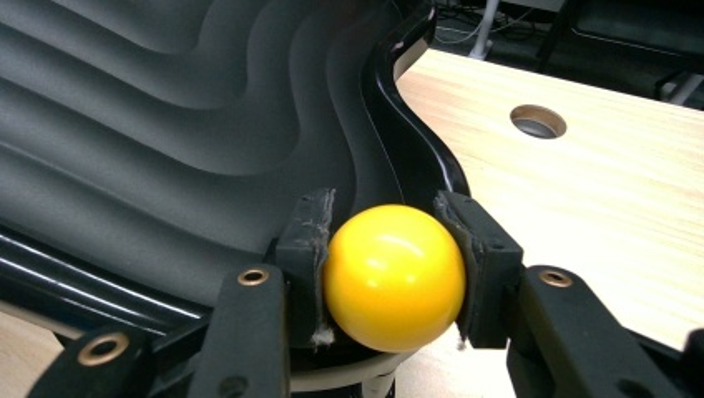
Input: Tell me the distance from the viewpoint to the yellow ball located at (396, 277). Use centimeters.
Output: The depth is 7.5 cm.
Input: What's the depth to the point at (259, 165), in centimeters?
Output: Depth: 12.5 cm.
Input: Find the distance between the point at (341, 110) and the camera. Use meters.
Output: That's 0.169 m.
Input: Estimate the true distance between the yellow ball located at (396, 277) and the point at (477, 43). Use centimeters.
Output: It comes to 169.3 cm.
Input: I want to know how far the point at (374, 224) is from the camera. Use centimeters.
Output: The depth is 8.3 cm.
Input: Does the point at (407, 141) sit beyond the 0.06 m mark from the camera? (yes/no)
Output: yes
